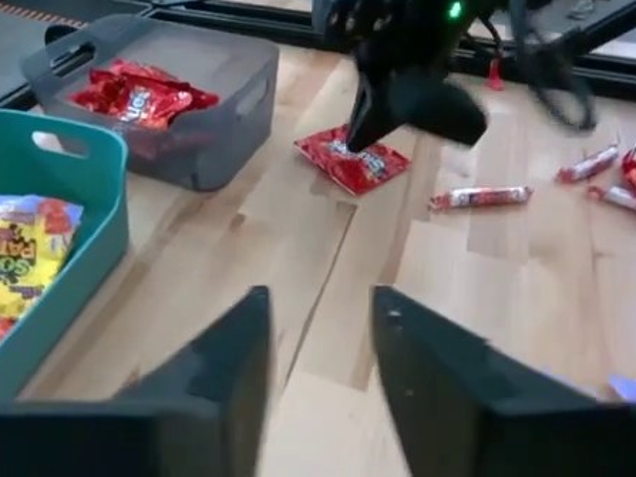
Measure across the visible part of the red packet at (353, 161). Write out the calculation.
True size ≈ 8.8 cm
Edges: (306, 138), (389, 180)
Apparent size = √((389 − 306)² + (180 − 138)²) = 93 px
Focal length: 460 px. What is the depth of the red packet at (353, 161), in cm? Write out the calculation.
Depth = focal length × true size / apparent size = 460 × 8.8 / 93 = 43.5 cm
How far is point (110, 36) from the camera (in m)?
0.471
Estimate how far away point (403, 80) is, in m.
0.289
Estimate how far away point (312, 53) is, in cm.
58.4
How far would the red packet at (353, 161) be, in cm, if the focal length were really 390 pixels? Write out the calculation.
Depth = focal length × true size / apparent size = 390 × 8.8 / 93 = 36.9 cm
